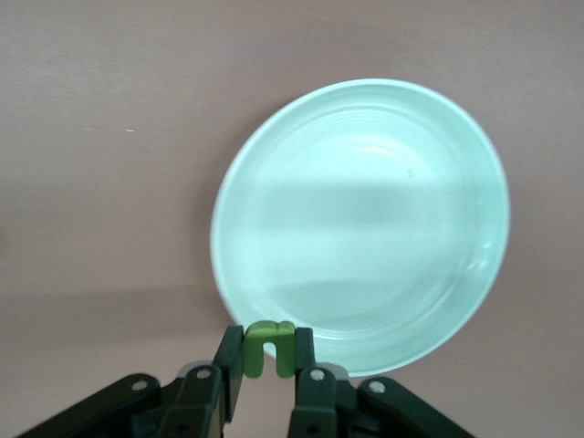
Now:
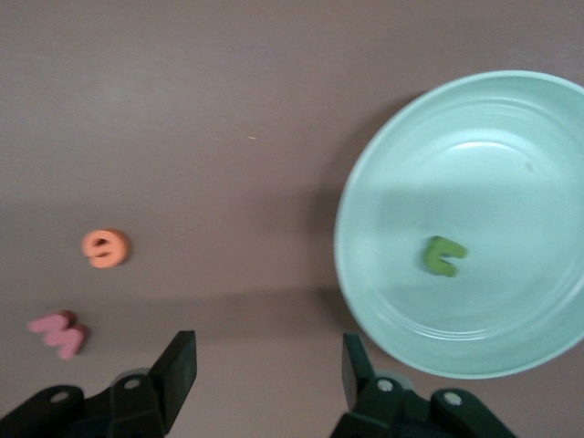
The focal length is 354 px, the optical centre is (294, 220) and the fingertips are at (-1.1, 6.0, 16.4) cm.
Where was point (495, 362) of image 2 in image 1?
[379, 359]
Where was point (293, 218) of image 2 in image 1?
[175, 214]
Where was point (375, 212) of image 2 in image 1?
[258, 210]
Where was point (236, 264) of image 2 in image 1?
[115, 261]
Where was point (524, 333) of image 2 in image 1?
[405, 331]
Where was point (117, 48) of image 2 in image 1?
out of view
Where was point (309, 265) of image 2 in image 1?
[193, 263]
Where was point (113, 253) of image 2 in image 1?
out of view
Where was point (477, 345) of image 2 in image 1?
[363, 343]
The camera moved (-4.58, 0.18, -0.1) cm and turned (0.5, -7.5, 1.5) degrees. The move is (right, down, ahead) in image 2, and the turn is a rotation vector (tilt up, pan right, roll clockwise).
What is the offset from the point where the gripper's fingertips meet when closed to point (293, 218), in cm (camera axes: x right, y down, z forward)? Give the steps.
In image 1: (175, 214)
Lens distortion: small
With the camera's turn undone = (175, 214) rotated by (-0.5, 7.5, -1.5) degrees = (225, 220)
Parallax in x = 225 - 293 = -68 px
Pixels from centre = 225 - 294 = -69 px
Depth = (focal length * move right - pixels from centre * move ahead) / parallax = (354 * (-4.58) - (-69) * (-0.1)) / (-68) = (-1621.32 - 6.9) / (-68) = -1628.22 / (-68) = 23.9 cm
Right of the camera = (x - centre x) * depth / focal length = (293 - 294) * 23.9 / 354 = -0.1 cm
Down from the camera = (y - centre y) * depth / focal length = (218 - 220) * 23.9 / 354 = -0.1 cm
From the fingertips = (right, down, depth) - fingertips = (-0.1, -0.1, 23.9) - (-1.1, 6.0, 16.4) = (1.0, -6.1, 7.5) cm
Would closing now pinch that exact spot? no
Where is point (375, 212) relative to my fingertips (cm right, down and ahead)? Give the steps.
In image 1: (258, 210)
Lens distortion: small
With the camera's turn undone = (258, 210) rotated by (-0.5, 7.5, -1.5) degrees = (304, 213)
Parallax in x = 304 - 375 = -71 px
Pixels from centre = 304 - 294 = 10 px
Depth = (focal length * move right - pixels from centre * move ahead) / parallax = (354 * (-4.58) - 10 * (-0.1)) / (-71) = (-1621.32 - (-1)) / (-71) = -1620.32 / (-71) = 22.8 cm
Right of the camera = (x - centre x) * depth / focal length = (375 - 294) * 22.8 / 354 = 5.2 cm
Down from the camera = (y - centre y) * depth / focal length = (212 - 220) * 22.8 / 354 = -0.5 cm
From the fingertips = (right, down, depth) - fingertips = (5.2, -0.5, 22.8) - (-1.1, 6.0, 16.4) = (6.3, -6.5, 6.4) cm
Would closing now pinch that exact spot? no
